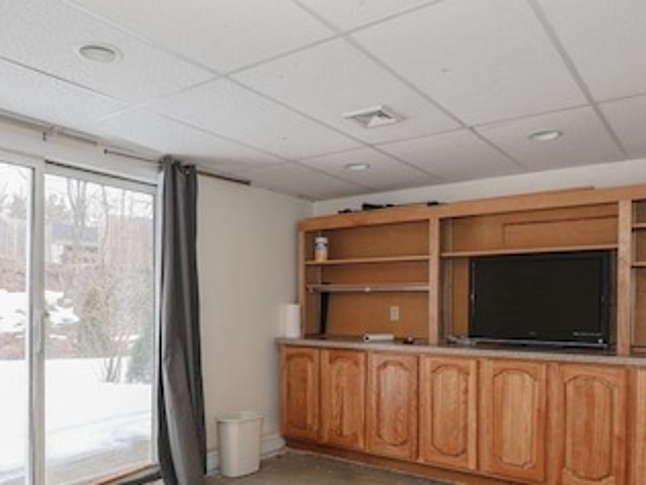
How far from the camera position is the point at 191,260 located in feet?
13.5

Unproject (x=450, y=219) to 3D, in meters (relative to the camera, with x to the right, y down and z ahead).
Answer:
(1.06, -0.16, 4.67)

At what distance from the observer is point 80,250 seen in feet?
12.2

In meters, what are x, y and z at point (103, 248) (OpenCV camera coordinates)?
(-1.53, 0.06, 3.87)

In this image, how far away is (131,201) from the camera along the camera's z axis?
161 inches

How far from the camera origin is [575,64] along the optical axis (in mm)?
2505

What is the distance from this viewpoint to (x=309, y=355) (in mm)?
4709

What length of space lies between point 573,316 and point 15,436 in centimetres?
372

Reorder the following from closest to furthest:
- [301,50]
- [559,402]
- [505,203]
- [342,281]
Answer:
[301,50] → [559,402] → [505,203] → [342,281]

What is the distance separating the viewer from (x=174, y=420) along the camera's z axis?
383 cm

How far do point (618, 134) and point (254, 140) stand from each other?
87.5 inches

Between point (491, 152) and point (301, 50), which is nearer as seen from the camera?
point (301, 50)

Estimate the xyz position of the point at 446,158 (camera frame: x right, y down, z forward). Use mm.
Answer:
(873, -566, 4016)

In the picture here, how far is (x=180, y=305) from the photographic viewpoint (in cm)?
399

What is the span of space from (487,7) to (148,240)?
9.68 feet

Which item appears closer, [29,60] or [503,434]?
[29,60]

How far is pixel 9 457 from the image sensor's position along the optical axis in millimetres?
3212

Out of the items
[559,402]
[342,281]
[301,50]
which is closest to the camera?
[301,50]

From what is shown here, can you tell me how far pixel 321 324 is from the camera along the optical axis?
534cm

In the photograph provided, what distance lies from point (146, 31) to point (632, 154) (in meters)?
3.23

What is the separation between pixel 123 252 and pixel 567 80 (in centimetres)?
300

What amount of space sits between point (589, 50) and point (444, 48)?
0.59 meters

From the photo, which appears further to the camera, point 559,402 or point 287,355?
point 287,355
